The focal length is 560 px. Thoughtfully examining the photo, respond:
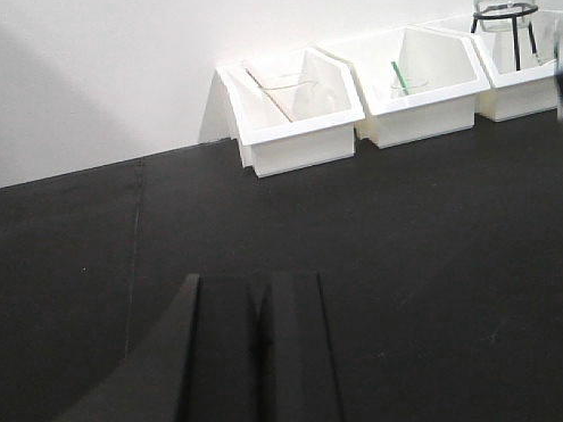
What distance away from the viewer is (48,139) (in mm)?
817

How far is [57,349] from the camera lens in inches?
17.32

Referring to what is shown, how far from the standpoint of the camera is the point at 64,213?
27.38 inches

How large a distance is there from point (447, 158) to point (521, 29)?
0.232m

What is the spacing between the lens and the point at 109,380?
8.3cm

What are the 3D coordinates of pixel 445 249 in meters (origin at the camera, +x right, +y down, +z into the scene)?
(0.136, 0.032, 0.477)

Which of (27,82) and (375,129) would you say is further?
(27,82)

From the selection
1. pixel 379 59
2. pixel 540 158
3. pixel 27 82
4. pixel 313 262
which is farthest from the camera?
pixel 379 59

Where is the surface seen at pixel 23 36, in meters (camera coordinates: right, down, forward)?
(-0.358, -0.242, 0.756)

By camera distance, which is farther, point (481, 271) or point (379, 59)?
point (379, 59)

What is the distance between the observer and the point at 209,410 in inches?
3.27

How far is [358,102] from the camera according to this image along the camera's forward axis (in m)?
0.666

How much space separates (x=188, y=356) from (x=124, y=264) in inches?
18.86

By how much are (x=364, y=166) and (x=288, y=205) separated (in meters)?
0.119

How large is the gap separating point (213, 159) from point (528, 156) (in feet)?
1.310

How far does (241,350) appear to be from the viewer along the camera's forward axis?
0.094 metres

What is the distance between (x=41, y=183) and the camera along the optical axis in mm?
816

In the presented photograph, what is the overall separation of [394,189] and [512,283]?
0.647 ft

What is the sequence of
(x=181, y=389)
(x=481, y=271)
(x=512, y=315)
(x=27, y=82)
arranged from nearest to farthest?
(x=181, y=389) → (x=512, y=315) → (x=481, y=271) → (x=27, y=82)

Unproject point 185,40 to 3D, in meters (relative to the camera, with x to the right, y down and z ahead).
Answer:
(-0.140, -0.250, 0.804)

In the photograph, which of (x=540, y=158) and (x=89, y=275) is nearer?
(x=89, y=275)

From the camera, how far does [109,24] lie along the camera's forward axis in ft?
2.538

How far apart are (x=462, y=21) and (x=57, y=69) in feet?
2.015
